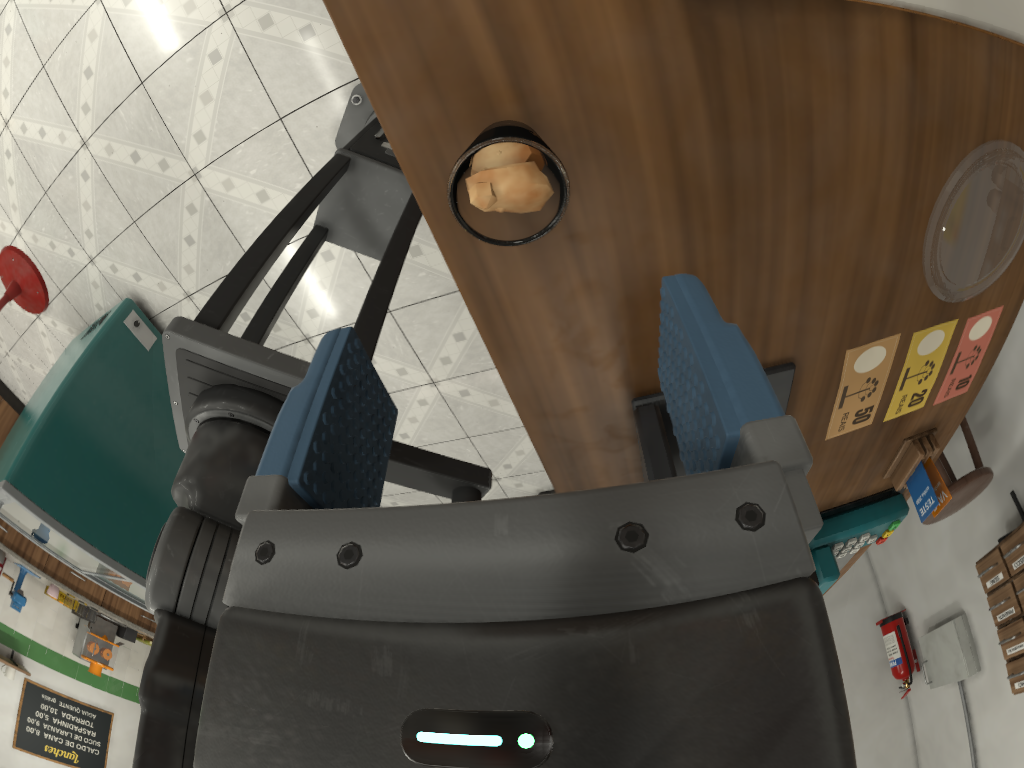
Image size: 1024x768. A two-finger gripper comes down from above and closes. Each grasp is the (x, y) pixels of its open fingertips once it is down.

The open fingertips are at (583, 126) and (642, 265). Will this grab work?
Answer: No

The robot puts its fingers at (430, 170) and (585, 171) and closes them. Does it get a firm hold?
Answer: Yes

